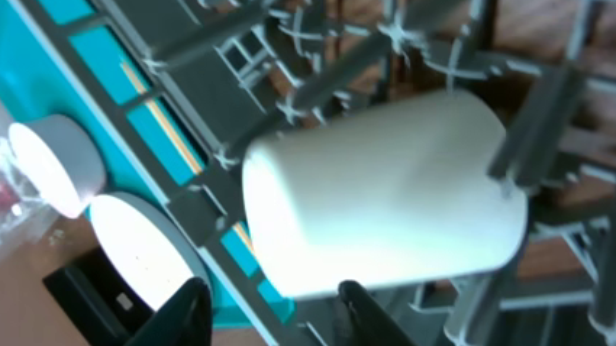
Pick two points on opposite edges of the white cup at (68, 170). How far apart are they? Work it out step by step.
Real size ≈ 10.2 cm
Opposite edges: (31, 121), (91, 201)
Size in pixels = √((91 - 31)² + (201 - 121)²) = 100 px
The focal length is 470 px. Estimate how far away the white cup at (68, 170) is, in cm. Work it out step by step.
Depth = focal length · real size / size in pixels = 470 · 10.2 / 100 = 47.9 cm
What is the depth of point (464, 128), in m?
0.173
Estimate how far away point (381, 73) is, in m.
0.236
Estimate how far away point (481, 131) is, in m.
0.172
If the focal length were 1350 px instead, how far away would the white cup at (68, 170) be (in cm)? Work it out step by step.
Depth = focal length · real size / size in pixels = 1350 · 10.2 / 100 = 137.7 cm
